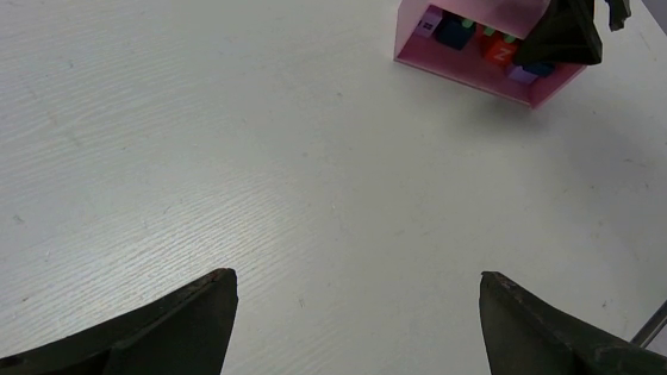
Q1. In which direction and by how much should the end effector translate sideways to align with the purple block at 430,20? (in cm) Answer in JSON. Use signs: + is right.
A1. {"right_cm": 5.8}

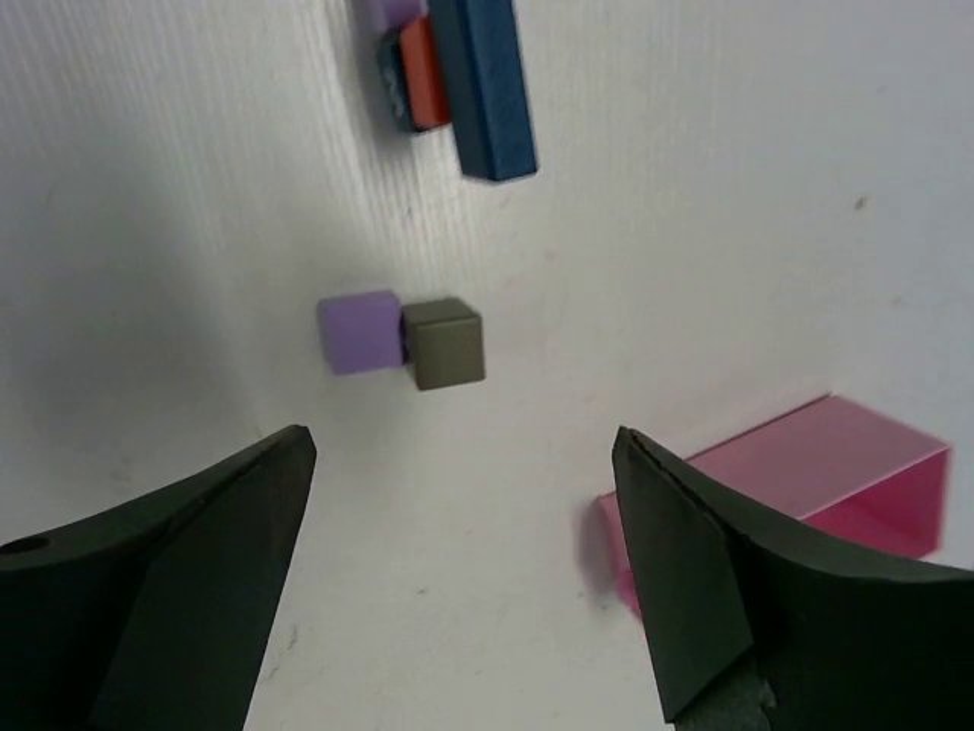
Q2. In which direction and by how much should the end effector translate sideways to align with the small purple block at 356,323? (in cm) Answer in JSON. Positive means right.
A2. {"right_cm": -4.6}

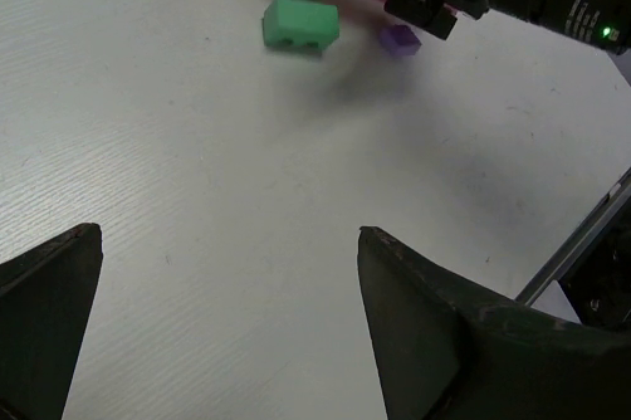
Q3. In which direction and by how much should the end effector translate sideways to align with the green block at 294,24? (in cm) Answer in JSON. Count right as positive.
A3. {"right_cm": 4.6}

